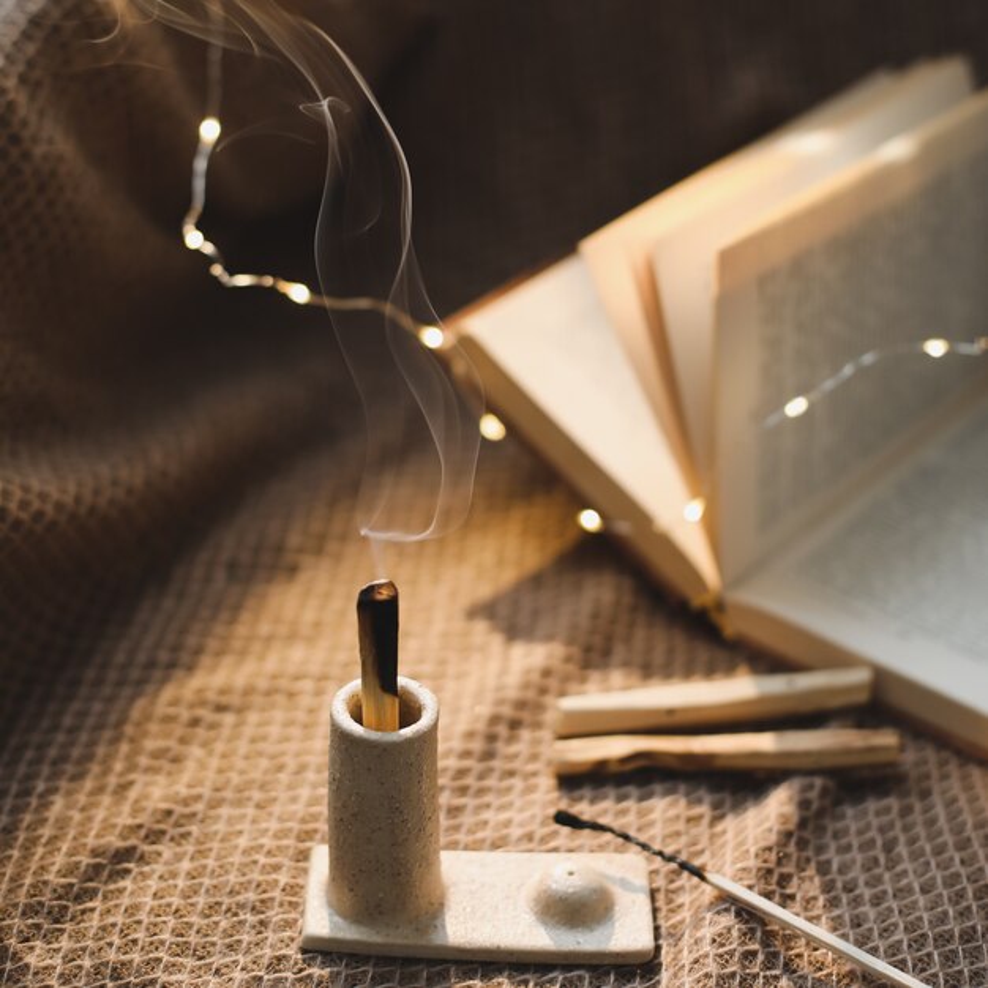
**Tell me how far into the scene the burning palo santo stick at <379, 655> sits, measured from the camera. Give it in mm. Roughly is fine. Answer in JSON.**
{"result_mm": 504}

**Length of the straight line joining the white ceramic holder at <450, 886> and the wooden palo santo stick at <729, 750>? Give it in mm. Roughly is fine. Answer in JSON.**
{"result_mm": 101}

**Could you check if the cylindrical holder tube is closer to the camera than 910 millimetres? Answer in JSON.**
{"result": true}

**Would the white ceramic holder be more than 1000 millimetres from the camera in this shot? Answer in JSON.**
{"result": false}

